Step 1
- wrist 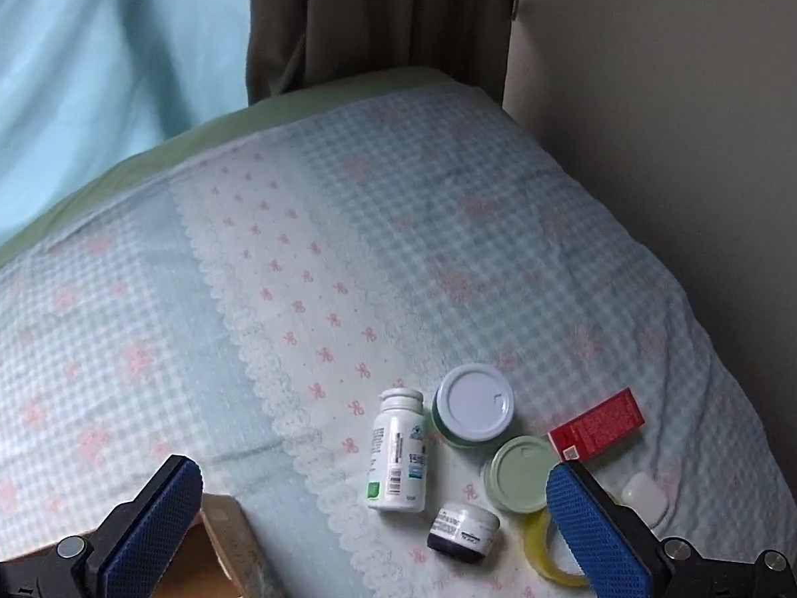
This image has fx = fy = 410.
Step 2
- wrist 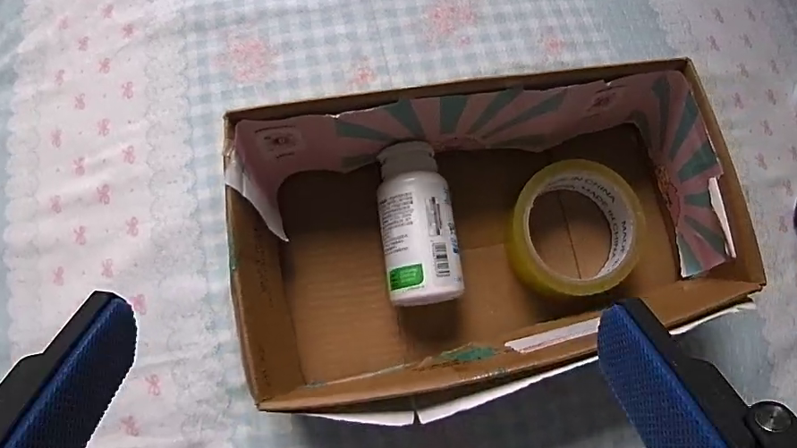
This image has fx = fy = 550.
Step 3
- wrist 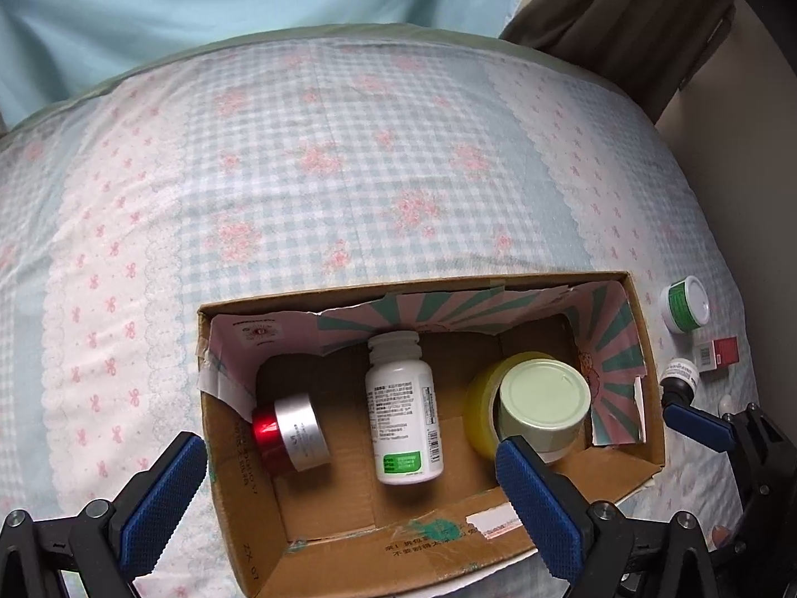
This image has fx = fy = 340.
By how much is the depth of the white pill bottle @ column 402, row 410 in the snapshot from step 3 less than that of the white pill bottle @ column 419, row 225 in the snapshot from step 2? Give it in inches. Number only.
4.8
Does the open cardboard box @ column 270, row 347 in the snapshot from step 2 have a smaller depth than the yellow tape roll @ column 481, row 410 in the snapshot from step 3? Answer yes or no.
No.
